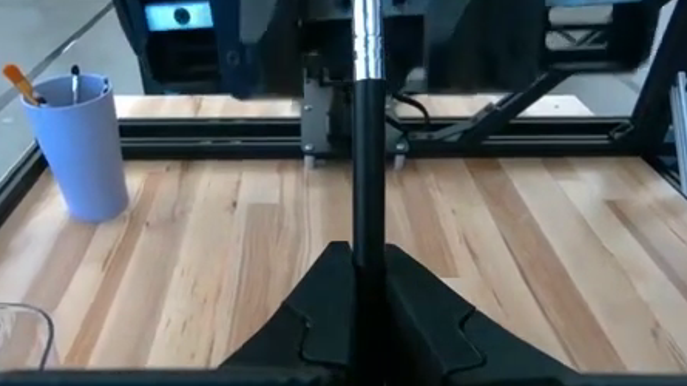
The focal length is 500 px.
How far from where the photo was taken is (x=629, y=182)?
591mm

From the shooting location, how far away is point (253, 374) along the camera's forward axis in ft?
0.117

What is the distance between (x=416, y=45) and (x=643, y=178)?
1.741 feet

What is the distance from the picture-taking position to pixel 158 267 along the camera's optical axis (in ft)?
1.456

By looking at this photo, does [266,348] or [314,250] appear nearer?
[266,348]

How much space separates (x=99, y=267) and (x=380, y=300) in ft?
1.381

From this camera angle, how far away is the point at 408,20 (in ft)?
0.579

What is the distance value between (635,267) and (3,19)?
460.4 cm

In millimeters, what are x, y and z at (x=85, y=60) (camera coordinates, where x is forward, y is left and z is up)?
(3021, 1608, 823)

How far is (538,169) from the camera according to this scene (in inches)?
24.03

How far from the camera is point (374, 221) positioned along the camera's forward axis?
9.6 centimetres

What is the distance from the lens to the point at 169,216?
0.504 metres

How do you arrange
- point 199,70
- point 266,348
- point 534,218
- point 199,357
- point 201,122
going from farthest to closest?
point 201,122 > point 534,218 > point 199,357 > point 199,70 > point 266,348

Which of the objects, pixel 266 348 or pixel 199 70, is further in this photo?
pixel 199 70

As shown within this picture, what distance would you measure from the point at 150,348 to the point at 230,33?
0.291 m

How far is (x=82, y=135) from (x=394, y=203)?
31.3cm

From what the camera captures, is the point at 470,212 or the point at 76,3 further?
the point at 76,3

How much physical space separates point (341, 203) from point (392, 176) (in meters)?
0.081

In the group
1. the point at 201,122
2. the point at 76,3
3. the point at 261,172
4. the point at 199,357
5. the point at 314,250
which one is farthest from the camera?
the point at 76,3

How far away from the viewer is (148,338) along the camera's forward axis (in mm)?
379

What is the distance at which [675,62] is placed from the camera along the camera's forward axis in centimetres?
56.7

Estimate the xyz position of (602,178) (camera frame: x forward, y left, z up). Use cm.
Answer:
(59.9, -30.3, 1.7)

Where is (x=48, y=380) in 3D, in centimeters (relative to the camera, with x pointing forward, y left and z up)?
(3.4, 2.1, -1.3)
